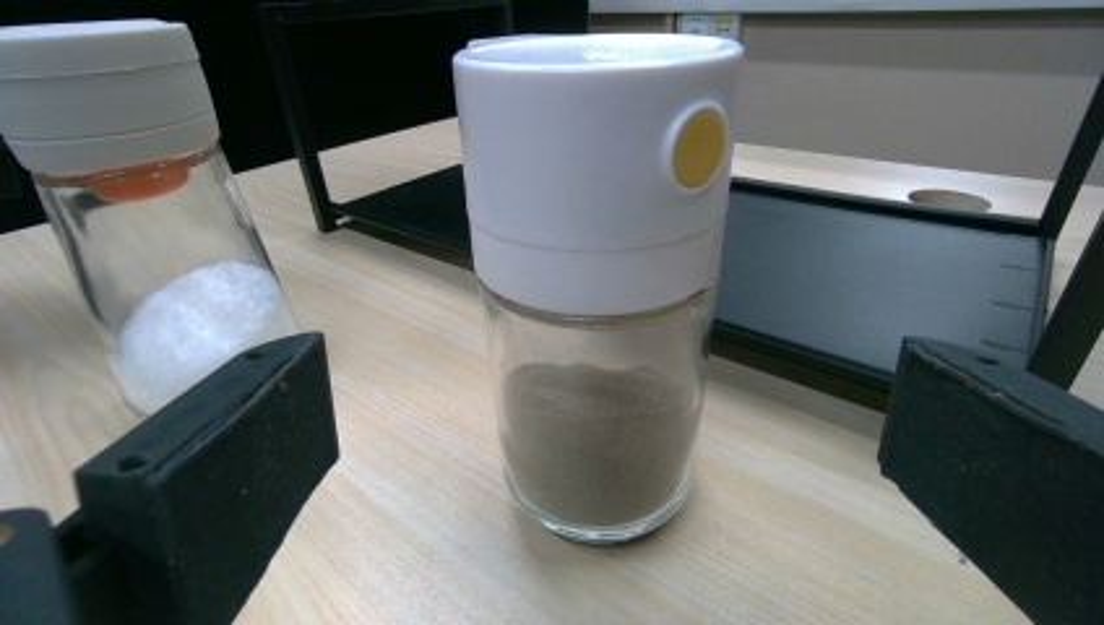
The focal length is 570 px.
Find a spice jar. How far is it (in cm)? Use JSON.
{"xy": [594, 110], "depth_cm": 10.1}
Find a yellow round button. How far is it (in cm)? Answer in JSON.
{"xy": [699, 144], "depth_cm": 10.7}
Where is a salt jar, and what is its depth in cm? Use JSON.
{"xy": [108, 126], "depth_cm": 17.1}
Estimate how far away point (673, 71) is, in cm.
9.8
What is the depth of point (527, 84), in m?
0.10
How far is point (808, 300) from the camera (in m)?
0.27
